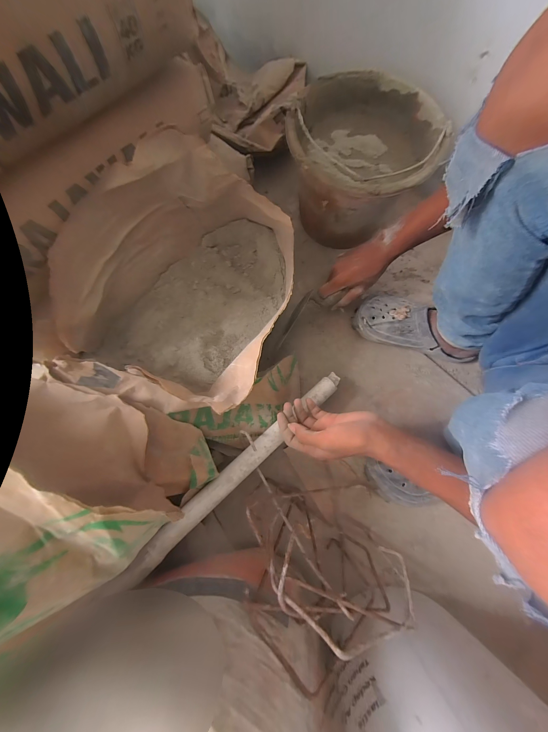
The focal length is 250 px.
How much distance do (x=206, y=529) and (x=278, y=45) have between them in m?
1.219

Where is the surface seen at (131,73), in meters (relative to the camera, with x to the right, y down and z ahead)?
(-0.191, -0.391, 0.339)

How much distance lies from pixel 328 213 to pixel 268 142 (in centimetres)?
25.2

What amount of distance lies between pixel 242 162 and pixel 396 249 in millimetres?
399

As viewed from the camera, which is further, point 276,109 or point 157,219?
point 276,109

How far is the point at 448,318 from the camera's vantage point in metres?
0.388

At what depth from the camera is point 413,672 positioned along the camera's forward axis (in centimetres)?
26.5

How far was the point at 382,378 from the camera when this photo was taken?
513 millimetres

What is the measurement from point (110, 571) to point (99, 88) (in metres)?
0.526

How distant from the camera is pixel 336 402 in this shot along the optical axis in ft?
1.601

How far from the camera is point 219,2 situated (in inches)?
26.38

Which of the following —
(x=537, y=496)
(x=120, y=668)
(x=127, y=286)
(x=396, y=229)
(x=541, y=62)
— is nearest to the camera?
(x=537, y=496)

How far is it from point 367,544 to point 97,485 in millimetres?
418

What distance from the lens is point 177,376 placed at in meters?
0.474

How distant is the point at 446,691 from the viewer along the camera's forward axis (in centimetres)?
24.2

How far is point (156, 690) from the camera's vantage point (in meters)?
0.201

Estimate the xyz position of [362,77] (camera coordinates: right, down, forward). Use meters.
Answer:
(0.168, -0.546, 0.479)

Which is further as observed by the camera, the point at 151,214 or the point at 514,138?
the point at 151,214

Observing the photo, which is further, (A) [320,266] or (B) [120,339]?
(A) [320,266]

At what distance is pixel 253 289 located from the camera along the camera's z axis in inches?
21.16

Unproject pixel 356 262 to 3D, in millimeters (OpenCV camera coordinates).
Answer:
(148, -187, 457)

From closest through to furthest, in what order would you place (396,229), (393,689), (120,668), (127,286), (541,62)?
(541,62) → (120,668) → (393,689) → (396,229) → (127,286)

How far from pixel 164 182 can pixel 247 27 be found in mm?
708
